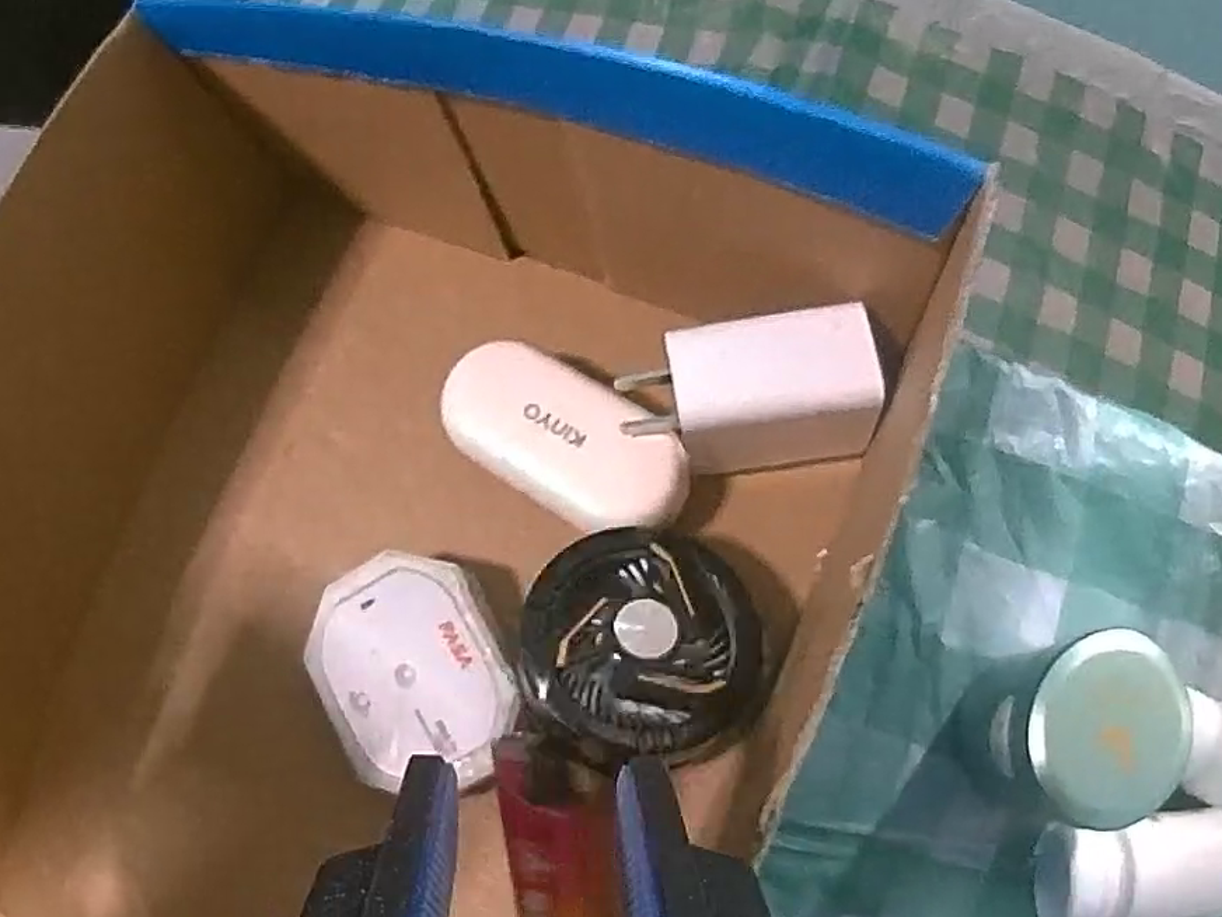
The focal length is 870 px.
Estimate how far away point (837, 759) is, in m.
0.227
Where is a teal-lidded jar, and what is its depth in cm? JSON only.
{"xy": [1110, 714], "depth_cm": 15.5}
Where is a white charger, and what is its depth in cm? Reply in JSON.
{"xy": [781, 384], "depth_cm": 19.7}
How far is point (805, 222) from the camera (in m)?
0.176
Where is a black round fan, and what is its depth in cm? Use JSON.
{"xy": [641, 644], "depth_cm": 21.4}
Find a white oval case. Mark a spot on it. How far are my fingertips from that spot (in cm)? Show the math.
Where the fingertips would meet: at (540, 808), depth ≈ 12.9 cm
White oval case: at (564, 433), depth ≈ 23.1 cm
Forward = object depth - fingertip depth = 23.1 - 12.9 = 10.2 cm
Right of the fingertips ≈ 0.7 cm
Down from the fingertips ≈ -7.3 cm
Distance = √(forward² + right² + down²) = √(10.2² + 0.7² + (-7.3)²) = 12.6 cm
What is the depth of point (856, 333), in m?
0.194
